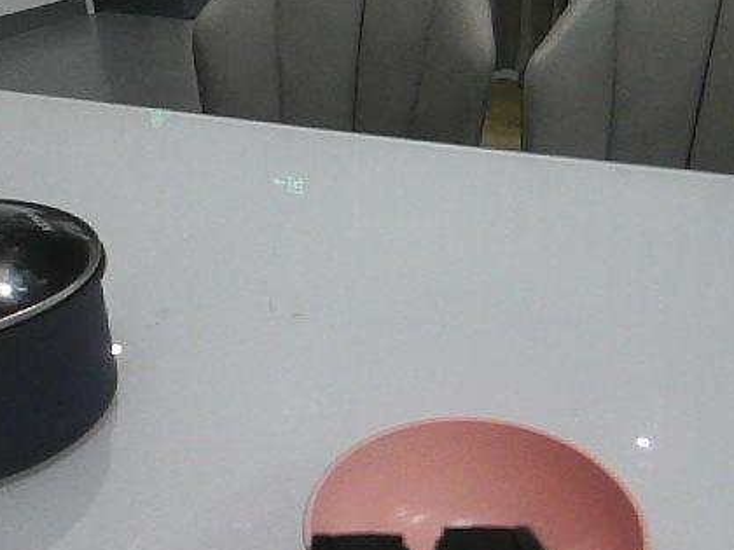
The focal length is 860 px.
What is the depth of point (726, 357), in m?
0.557
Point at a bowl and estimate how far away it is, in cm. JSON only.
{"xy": [420, 477], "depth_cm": 39.7}
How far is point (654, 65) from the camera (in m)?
1.199
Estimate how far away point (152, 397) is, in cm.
50.4
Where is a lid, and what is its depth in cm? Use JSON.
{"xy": [9, 259], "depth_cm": 44.3}
